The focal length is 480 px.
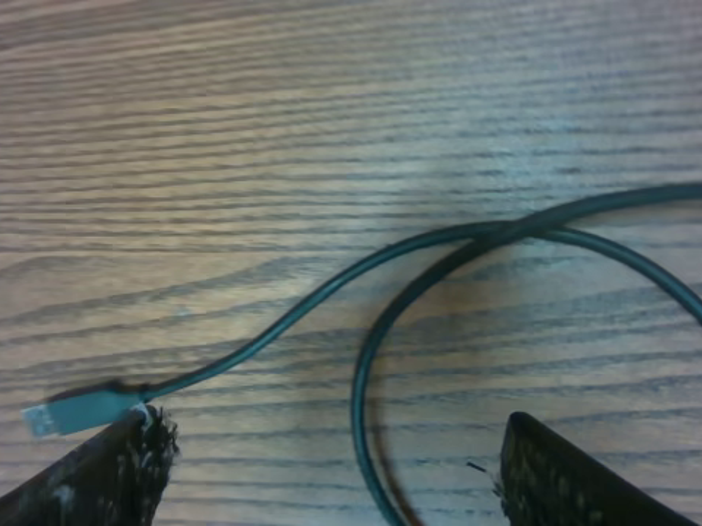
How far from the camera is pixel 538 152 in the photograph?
14.1cm

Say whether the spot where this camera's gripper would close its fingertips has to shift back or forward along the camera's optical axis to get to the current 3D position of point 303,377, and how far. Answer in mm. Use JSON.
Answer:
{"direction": "forward", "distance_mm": 60}

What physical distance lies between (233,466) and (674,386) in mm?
138

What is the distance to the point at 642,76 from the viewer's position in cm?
13.5

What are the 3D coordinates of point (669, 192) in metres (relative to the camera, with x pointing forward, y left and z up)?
(0.133, -0.089, 0.020)

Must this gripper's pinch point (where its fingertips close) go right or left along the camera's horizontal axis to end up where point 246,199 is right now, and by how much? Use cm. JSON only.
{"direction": "left", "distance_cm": 3.4}

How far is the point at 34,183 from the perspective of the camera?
17.8cm

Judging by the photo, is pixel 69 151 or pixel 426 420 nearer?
pixel 426 420

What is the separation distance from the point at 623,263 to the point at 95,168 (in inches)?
7.05

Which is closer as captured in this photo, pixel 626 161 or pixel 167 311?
pixel 626 161

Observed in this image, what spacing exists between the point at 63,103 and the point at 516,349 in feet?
0.600

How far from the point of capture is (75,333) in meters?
0.174

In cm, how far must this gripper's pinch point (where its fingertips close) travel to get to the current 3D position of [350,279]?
6.4

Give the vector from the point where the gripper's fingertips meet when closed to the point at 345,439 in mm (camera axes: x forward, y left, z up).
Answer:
(57, 0, -22)

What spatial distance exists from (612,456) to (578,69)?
4.43 inches

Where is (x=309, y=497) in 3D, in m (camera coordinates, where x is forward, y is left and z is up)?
(0.155, 0.014, -0.077)

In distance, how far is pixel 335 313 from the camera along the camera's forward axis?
0.503ft

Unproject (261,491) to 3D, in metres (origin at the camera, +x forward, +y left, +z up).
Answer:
(0.158, 0.030, -0.077)

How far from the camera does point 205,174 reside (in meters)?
0.163

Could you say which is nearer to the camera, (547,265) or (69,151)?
(547,265)

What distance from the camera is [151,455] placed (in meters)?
0.080

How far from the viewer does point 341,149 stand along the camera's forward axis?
153 mm

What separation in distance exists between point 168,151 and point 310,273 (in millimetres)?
68

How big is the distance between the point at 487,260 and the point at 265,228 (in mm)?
72

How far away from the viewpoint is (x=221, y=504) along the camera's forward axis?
0.529 ft
